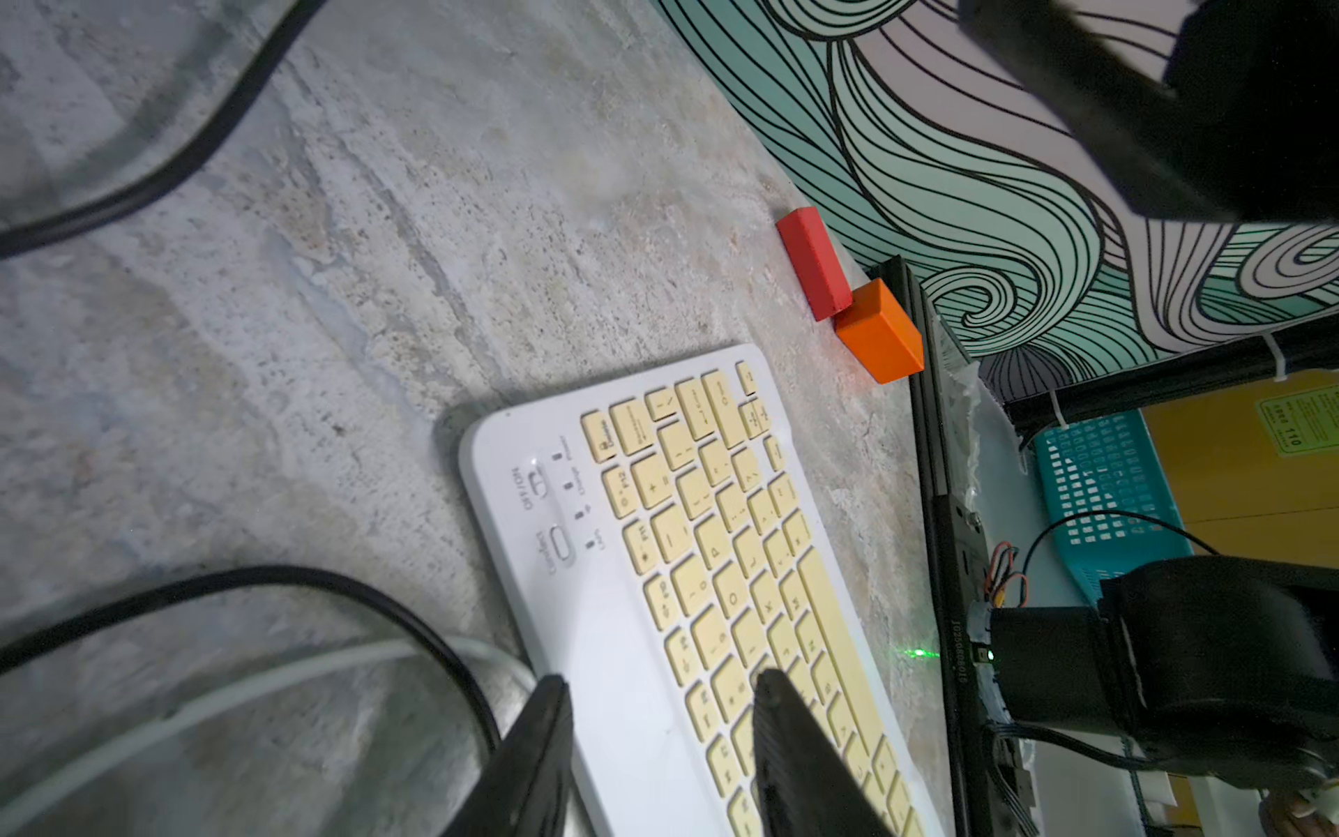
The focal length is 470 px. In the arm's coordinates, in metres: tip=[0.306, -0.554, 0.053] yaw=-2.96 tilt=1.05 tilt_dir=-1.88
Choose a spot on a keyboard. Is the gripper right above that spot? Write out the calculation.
Keyboard: at (586, 622)
Where the gripper would land: (579, 682)
Offset right in the image: about 0.000 m
Offset up in the image: about 0.013 m
Image right, in the arm's axes = (cos(yaw), sin(yaw)) = (cos(-2.96), sin(-2.96)) = (-0.984, -0.181)
Image up, in the arm's axes = (-sin(yaw), cos(yaw)) = (0.181, -0.984)
Move = offset right * image right + offset up * image up = 0.000 * (-0.984, -0.181) + 0.013 * (0.181, -0.984) = (0.002, -0.013) m
Goal = tip + move = (0.306, -0.554) + (0.002, -0.013) = (0.308, -0.567) m
Distance to move = sqrt(0.002^2 + (-0.013)^2) = 0.013 m
Lined up (within 0.02 m)? 0.013 < 0.02, so yes
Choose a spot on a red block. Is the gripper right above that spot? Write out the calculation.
Red block: at (812, 260)
Where the gripper would land: (579, 682)
Offset right in the image: about 0.134 m
Offset up in the image: about 0.195 m
Image right, in the arm's axes = (cos(yaw), sin(yaw)) = (cos(-2.96), sin(-2.96)) = (-0.984, -0.181)
Image up, in the arm's axes = (-sin(yaw), cos(yaw)) = (0.181, -0.984)
Move = offset right * image right + offset up * image up = 0.134 * (-0.984, -0.181) + 0.195 * (0.181, -0.984) = (-0.097, -0.216) m
Goal = tip + move = (0.306, -0.554) + (-0.097, -0.216) = (0.209, -0.770) m
Distance to move = sqrt((-0.097)^2 + (-0.216)^2) = 0.237 m
Lined up (within 0.02 m)? 0.237 >= 0.02, so no
